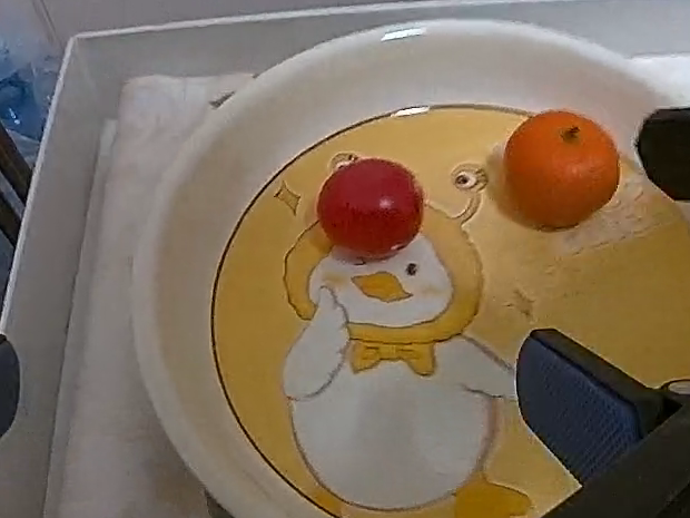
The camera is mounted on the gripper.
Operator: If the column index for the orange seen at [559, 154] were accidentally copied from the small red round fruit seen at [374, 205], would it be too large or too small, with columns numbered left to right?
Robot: Too small.
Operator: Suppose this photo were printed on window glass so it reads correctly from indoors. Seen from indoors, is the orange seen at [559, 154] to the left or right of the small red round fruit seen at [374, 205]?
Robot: Right.
